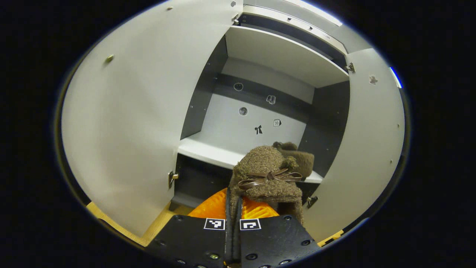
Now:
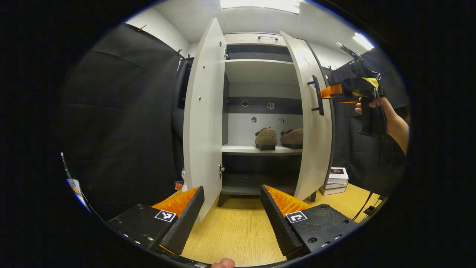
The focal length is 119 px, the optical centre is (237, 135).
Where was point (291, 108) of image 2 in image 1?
[294, 111]
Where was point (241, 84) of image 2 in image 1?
[242, 62]
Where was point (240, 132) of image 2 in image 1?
[220, 122]
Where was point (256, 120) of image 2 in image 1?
[246, 112]
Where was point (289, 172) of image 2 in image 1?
hidden
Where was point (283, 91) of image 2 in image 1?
[292, 86]
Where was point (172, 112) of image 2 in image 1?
hidden
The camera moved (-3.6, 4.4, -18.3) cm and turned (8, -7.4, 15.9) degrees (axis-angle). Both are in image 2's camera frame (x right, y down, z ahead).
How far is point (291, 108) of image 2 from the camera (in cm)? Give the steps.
In image 1: (294, 111)
Lens distortion: too large to triangulate
Depth ≈ 70.3 cm
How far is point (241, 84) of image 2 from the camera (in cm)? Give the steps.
In image 1: (242, 62)
Lens distortion: too large to triangulate
Depth ≈ 71.9 cm
